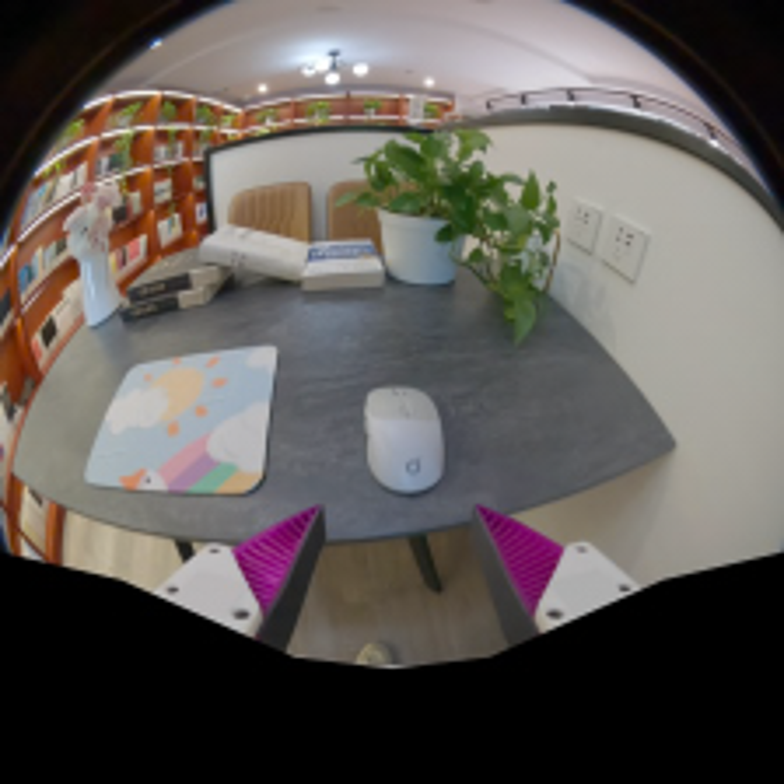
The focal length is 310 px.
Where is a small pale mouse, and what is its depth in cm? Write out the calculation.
Location: (404, 432)
Edges: (369, 441), (442, 441)
Apparent size = 442 - 369 = 73 px
Actual size ≈ 5.8 cm
Depth = focal length * actual size / apparent size = 310 * 5.8 / 73 = 24.6 cm
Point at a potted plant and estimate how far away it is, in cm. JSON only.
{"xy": [432, 194], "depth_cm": 37.3}
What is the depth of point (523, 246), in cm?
35.4
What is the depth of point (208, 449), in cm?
24.7
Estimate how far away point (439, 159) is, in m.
0.332
